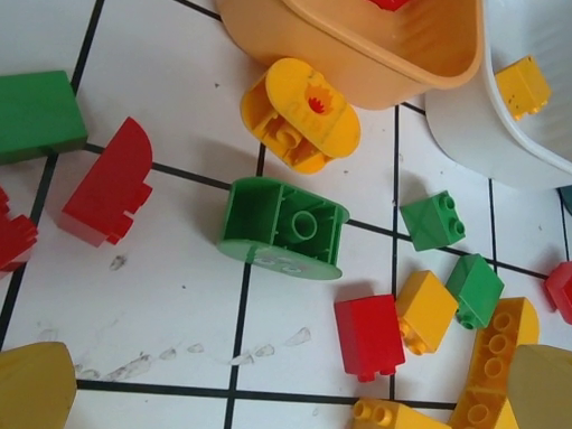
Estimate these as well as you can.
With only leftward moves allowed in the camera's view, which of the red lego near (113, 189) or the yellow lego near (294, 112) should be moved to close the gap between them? The yellow lego
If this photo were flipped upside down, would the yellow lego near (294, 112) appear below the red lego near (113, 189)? Yes
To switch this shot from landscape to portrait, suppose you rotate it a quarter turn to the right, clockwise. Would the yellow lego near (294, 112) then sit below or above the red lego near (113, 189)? Below
